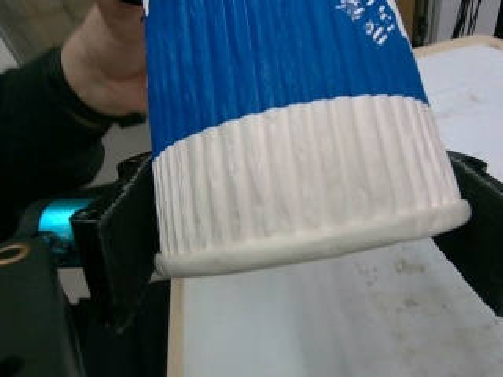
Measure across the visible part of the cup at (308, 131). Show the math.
Physical span ≈ 6.5 cm
Edge pixels: (153, 139), (436, 126)
Apparent span = √((436 - 153)² + (139 - 126)²) = 283 px
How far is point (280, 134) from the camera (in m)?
0.068
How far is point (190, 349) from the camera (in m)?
0.237
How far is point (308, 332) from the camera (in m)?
0.232
